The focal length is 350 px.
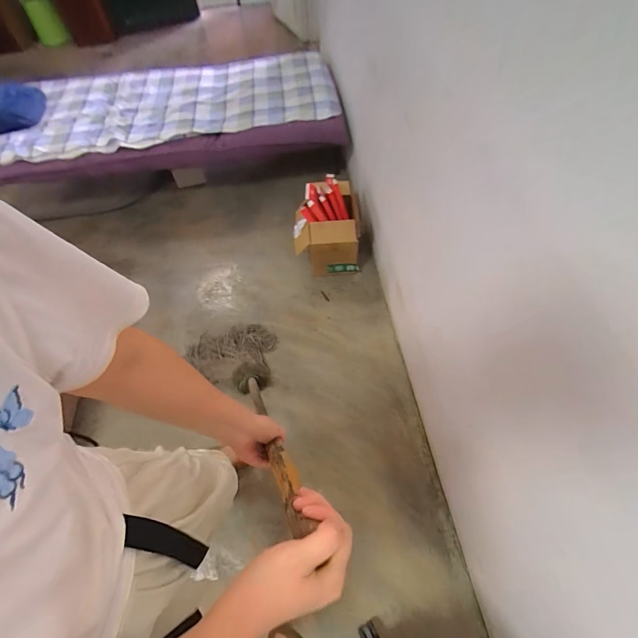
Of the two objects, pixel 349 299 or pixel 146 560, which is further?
pixel 349 299

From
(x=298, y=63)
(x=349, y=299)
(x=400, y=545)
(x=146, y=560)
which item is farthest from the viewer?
(x=298, y=63)

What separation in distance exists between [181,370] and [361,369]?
106.7 centimetres

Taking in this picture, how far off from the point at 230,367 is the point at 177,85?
164.9 cm

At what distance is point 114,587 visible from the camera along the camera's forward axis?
13.16 inches

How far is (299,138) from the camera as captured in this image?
5.559 feet

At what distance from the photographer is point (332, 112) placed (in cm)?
170.0

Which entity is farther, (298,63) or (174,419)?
(298,63)

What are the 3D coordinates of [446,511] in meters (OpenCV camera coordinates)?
(0.420, 0.632, 1.160)

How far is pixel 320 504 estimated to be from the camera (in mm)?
341

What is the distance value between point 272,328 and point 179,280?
1.654 ft

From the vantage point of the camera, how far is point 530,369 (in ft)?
4.01

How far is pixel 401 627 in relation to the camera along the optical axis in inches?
39.02

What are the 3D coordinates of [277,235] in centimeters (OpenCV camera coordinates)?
(-20.7, -41.4, 175.3)

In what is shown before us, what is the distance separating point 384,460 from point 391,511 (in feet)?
0.52

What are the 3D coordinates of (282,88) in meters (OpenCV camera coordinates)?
(-0.190, -1.206, 1.847)

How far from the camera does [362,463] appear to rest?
4.122ft

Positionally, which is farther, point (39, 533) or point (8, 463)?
point (39, 533)

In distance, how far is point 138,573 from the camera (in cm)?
38.1

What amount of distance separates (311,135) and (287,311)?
0.86 meters

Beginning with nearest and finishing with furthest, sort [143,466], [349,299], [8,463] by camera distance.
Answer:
1. [8,463]
2. [143,466]
3. [349,299]

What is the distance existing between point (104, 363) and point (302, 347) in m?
1.20

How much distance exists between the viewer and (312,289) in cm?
162.8
